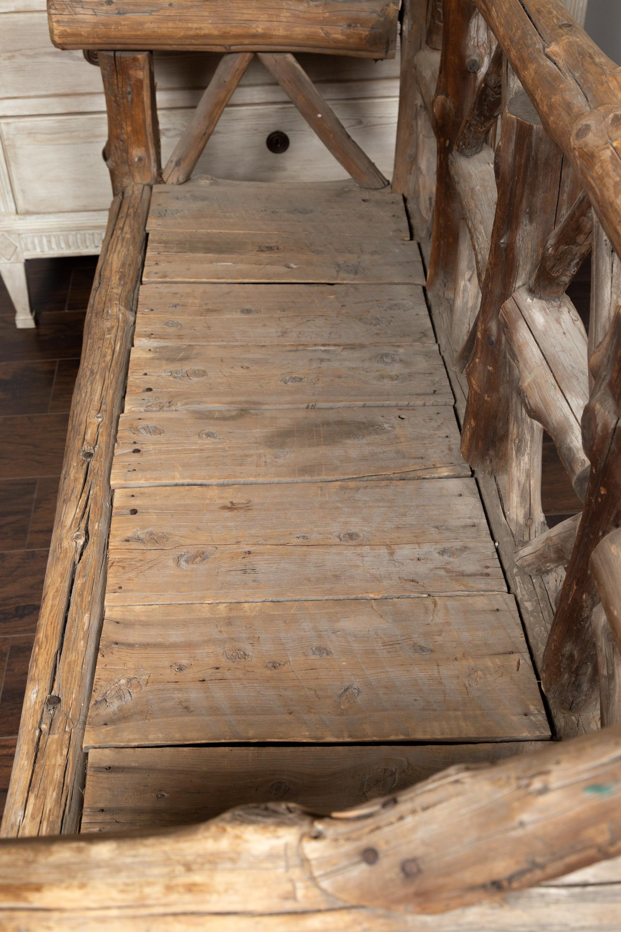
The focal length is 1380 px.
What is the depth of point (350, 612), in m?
1.648
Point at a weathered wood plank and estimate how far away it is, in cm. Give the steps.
Location: (259, 778)
Endpoints: (88, 793), (538, 745)
Span in pixels = √((538 - 88)² + (793 - 745)²) = 453 px
True span ≈ 49.0 cm
Depth = focal length · true span / span in pixels = 1380 · 49.0 / 453 = 149.3 cm
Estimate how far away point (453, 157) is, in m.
1.958
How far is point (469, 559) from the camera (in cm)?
171.8
